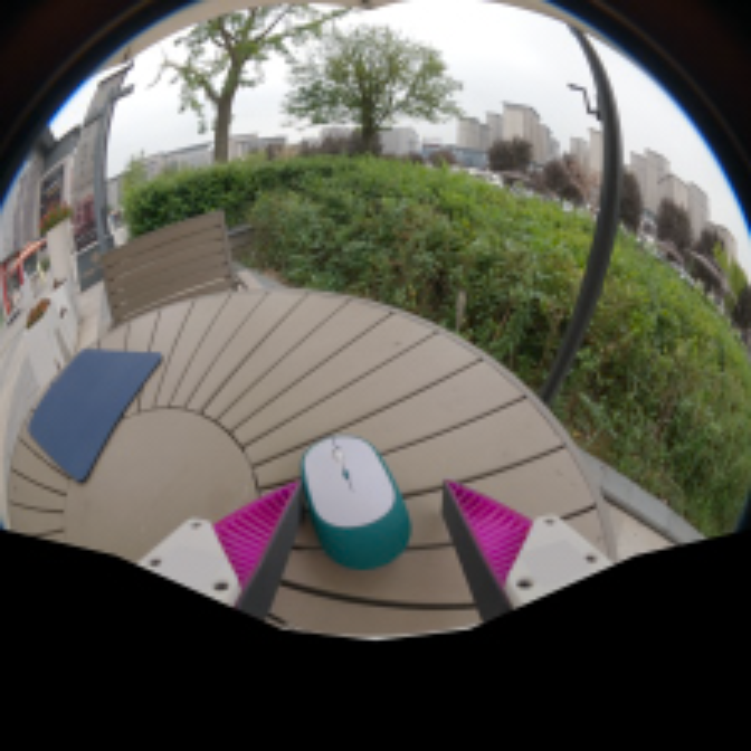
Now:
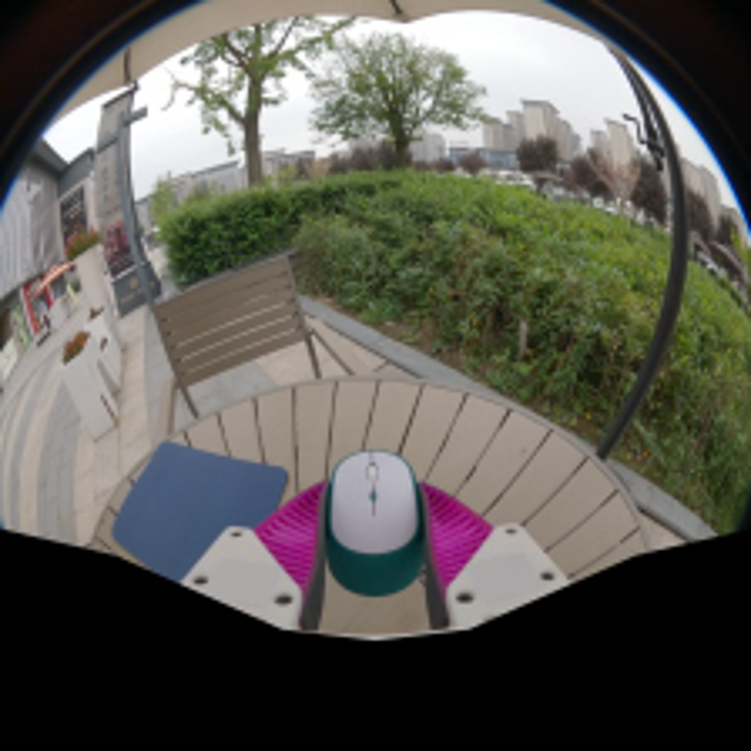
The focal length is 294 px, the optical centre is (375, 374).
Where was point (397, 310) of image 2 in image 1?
[339, 283]
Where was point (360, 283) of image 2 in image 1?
[305, 256]
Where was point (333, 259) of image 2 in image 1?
[282, 233]
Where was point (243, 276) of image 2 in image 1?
[182, 227]
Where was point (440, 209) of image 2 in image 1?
[391, 189]
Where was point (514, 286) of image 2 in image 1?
[454, 259]
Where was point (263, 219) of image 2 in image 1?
[221, 195]
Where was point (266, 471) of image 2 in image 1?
[148, 356]
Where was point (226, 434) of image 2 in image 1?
[129, 337]
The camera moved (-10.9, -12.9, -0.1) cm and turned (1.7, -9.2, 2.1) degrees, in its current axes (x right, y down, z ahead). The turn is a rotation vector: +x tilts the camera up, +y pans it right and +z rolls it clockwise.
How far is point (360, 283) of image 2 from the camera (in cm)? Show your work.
Match in image 1: (305, 256)
Lens distortion: too large to triangulate
Estimated depth ≈ 215.3 cm
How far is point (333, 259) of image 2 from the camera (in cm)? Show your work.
Match in image 1: (282, 233)
Lens distortion: too large to triangulate
Estimated depth ≈ 227.9 cm
